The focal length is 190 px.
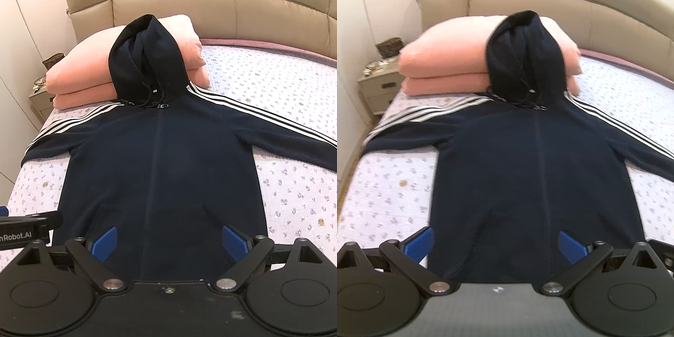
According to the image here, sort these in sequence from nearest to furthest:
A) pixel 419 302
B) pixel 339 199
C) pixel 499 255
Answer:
pixel 419 302, pixel 499 255, pixel 339 199

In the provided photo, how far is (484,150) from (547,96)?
27.3 centimetres

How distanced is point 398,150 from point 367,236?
0.243 metres

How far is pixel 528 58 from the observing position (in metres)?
0.510

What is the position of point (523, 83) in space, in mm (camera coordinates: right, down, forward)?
(57, -251, 537)

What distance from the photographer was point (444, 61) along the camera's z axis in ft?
1.701

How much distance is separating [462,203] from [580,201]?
0.853ft

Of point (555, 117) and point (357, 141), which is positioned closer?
point (555, 117)

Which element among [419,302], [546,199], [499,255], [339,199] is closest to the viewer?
[419,302]

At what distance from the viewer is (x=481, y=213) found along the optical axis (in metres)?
0.378

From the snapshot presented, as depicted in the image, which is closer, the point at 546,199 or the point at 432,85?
the point at 546,199

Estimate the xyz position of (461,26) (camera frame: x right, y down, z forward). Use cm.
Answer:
(-15.5, -53.9, 57.2)

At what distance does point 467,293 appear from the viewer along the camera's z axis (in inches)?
2.06

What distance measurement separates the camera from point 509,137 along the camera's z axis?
50.1 cm

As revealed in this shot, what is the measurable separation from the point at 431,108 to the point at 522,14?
42.7 centimetres

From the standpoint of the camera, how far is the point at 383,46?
102.2cm

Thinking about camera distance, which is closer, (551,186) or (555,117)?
(551,186)

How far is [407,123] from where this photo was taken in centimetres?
49.4

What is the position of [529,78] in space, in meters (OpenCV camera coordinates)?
(0.074, -0.271, 0.536)

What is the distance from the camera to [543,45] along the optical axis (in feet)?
1.622

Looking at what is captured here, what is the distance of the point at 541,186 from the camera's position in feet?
1.403

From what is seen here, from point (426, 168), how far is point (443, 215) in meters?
0.135

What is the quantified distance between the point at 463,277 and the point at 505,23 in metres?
0.691
